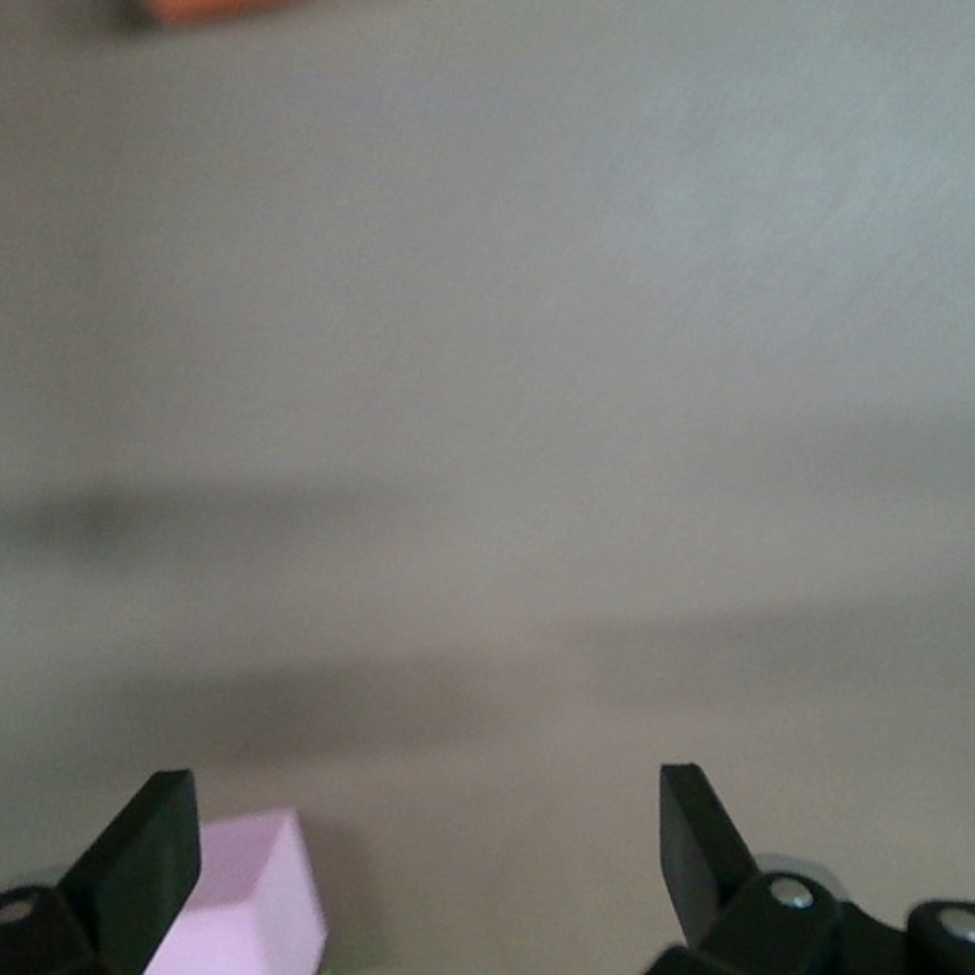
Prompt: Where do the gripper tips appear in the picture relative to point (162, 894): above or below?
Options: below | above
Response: above

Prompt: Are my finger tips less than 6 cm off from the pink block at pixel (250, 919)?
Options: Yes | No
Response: No

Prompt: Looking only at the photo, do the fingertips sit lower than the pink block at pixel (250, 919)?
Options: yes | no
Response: no

